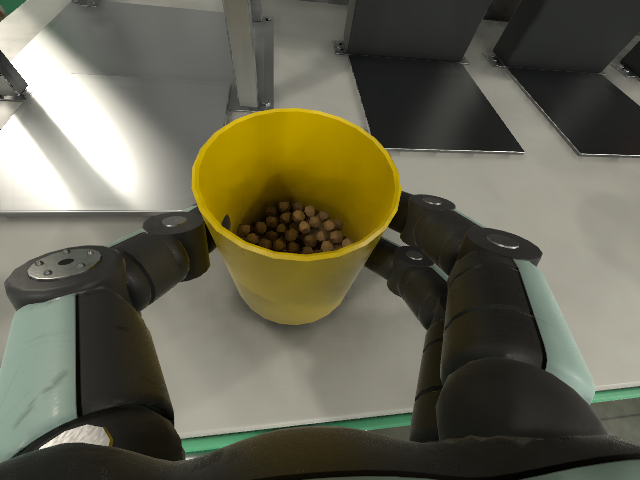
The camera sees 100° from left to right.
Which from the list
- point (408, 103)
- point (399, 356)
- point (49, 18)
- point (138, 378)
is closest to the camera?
point (138, 378)

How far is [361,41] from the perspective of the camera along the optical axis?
35.3cm

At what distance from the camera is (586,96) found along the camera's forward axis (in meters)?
0.37

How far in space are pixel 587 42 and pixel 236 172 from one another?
544mm

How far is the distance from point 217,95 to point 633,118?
0.53 meters

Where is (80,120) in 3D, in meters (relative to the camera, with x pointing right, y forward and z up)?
(-0.214, 0.239, 0.107)

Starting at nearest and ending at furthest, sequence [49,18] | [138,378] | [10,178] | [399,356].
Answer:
[138,378], [399,356], [10,178], [49,18]

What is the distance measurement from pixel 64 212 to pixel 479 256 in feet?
0.84

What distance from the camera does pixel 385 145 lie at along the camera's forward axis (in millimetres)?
269

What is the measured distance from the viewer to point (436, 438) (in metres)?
0.07

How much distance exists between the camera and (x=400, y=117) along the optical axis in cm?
29.8

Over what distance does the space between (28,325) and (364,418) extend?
152 mm

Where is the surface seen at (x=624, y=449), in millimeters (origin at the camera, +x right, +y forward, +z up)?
(37, 32, -25)

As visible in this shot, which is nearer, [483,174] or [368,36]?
[483,174]

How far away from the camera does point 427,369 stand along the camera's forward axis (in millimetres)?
86

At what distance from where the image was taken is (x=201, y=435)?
0.14 metres

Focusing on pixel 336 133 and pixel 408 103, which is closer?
pixel 336 133

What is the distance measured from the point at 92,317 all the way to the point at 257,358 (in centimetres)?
10.8

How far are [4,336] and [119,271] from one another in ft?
0.46

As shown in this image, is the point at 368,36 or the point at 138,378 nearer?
the point at 138,378

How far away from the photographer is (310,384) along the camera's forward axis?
0.15m

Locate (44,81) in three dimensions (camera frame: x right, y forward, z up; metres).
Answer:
(-0.270, 0.262, 0.155)

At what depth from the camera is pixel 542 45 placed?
37.7 cm
